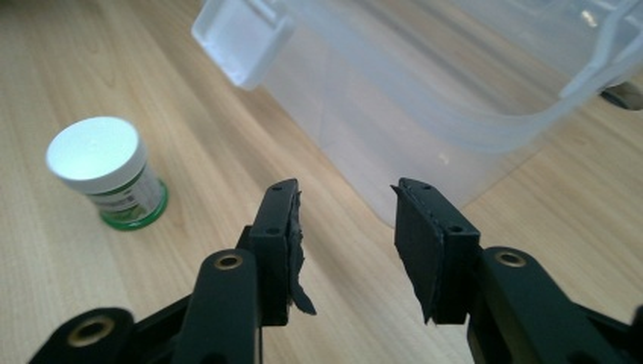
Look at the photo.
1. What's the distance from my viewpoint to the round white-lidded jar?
around 6.2 in
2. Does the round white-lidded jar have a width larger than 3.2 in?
no
